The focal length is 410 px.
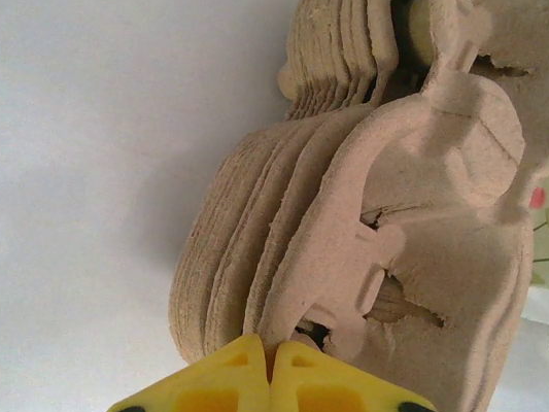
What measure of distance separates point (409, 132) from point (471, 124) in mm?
16

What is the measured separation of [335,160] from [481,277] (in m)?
0.077

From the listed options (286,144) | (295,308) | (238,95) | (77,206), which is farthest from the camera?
(238,95)

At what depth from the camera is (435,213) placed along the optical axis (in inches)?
5.18

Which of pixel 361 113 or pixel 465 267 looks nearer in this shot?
pixel 361 113

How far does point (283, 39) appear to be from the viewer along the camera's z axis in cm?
20.7

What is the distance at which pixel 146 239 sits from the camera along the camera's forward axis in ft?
0.577

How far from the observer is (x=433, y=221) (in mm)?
138

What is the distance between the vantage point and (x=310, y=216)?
0.094 meters

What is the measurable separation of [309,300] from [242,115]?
0.123 metres

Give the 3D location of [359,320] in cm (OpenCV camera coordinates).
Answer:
(3.0, 4.0, 14.0)

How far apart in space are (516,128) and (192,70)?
5.19 inches

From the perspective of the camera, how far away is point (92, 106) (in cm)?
16.3

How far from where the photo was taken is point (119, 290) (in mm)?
171

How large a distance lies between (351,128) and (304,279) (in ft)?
0.137

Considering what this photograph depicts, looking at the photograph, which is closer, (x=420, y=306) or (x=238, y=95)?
(x=420, y=306)

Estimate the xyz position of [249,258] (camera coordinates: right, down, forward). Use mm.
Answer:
(-7, 14, 108)

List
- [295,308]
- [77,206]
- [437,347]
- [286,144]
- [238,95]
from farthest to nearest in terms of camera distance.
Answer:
[238,95], [77,206], [437,347], [286,144], [295,308]

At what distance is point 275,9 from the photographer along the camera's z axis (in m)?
0.204

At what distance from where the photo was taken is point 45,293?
157 millimetres

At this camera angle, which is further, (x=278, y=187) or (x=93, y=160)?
(x=93, y=160)

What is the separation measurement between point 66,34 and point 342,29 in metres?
0.108

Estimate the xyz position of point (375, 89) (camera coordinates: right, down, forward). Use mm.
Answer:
(31, -36, 125)
